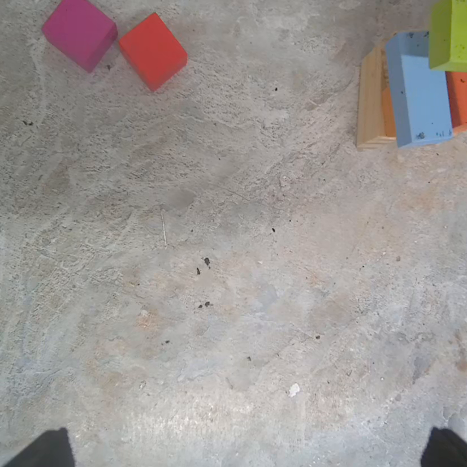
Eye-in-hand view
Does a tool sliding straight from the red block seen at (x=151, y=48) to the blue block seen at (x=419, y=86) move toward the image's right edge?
Yes.

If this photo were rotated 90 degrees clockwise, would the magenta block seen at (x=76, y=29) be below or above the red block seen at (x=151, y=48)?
Above.

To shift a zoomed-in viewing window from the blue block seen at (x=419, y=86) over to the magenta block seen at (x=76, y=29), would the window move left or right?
Left.

